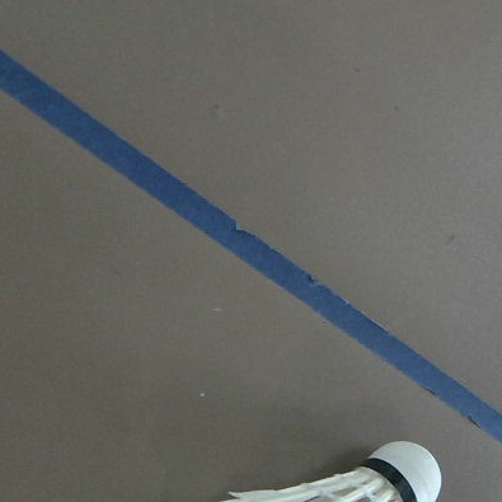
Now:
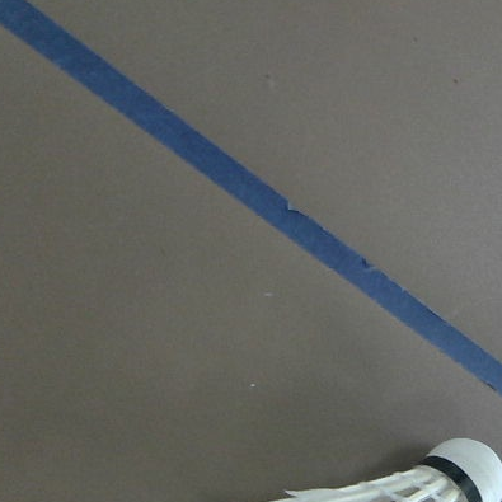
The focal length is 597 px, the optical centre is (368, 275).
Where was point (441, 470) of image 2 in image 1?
[379, 471]
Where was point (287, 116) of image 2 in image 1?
[235, 143]
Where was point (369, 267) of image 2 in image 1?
[314, 282]
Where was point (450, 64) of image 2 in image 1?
[391, 92]
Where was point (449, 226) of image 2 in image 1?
[390, 243]
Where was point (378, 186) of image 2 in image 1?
[322, 207]
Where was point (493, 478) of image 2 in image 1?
[428, 478]
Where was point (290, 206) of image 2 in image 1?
[238, 227]
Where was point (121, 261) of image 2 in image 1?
[76, 280]
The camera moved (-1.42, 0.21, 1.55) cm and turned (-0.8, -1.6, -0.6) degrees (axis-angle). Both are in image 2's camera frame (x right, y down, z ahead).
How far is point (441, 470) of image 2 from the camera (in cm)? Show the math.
Same point in image 1: (379, 471)
Lens distortion: small
Corrected for the turn = (379, 471) rotated by (0.8, 1.6, 0.6) degrees = (394, 462)
Parallax in x = 394 - 441 = -47 px
Pixels from centre = 394 - 368 = 26 px
Depth = (focal length * move right - pixels from centre * move ahead) / parallax = (597 * (-1.42) - 26 * 1.55) / (-47) = (-847.74 - 40.3) / (-47) = -888.04 / (-47) = 18.9 cm
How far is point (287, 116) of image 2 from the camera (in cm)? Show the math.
Same point in image 1: (235, 143)
Lens distortion: small
Corrected for the turn = (235, 143) rotated by (0.8, 1.6, 0.6) degrees = (253, 134)
Parallax in x = 253 - 287 = -34 px
Pixels from centre = 253 - 368 = -115 px
Depth = (focal length * move right - pixels from centre * move ahead) / parallax = (597 * (-1.42) - (-115) * 1.55) / (-34) = (-847.74 - (-178.25)) / (-34) = -669.49 / (-34) = 19.7 cm
